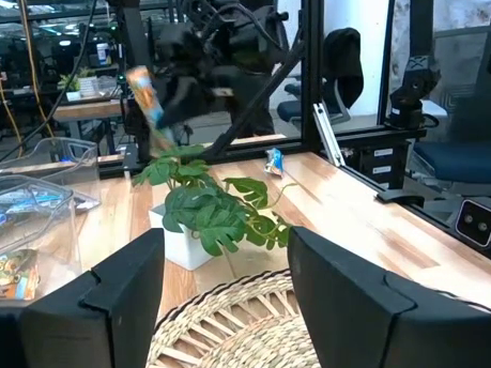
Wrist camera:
Estimate how much forward motion is left before the fingertips come level with the potted sprig seen at (210, 218).
Answer: 0.205m
